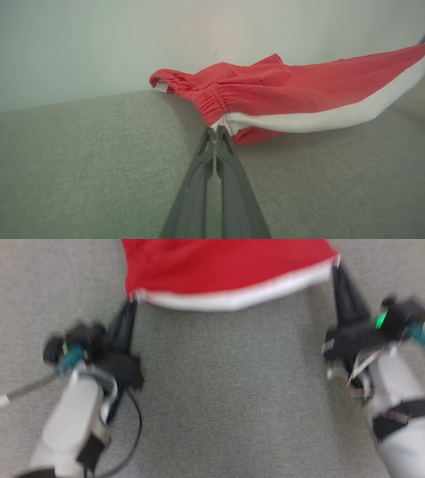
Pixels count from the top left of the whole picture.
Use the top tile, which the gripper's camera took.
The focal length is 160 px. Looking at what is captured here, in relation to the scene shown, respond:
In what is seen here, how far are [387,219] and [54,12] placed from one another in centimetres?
52.3

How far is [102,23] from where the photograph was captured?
30.5 centimetres

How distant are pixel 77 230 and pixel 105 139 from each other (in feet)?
0.279

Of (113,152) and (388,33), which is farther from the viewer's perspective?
(388,33)

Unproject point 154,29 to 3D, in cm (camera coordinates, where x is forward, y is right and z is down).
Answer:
(34.5, -12.5, -21.5)

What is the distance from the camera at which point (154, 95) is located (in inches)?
9.61

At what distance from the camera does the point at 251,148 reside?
0.525ft

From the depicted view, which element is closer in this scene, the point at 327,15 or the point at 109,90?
the point at 109,90

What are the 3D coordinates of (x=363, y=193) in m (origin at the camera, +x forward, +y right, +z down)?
(0.130, 0.126, 0.056)

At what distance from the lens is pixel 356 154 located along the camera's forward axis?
0.541 feet

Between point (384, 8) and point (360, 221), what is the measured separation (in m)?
0.877

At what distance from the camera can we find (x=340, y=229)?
0.353 ft

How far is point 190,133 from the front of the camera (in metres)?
0.171

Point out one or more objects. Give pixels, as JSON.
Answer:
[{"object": "elastic", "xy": [216, 127]}]

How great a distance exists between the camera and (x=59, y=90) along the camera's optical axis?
33.6 cm

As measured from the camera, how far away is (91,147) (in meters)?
0.147

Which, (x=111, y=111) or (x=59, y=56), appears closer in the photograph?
(x=111, y=111)

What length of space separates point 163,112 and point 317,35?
1.954ft
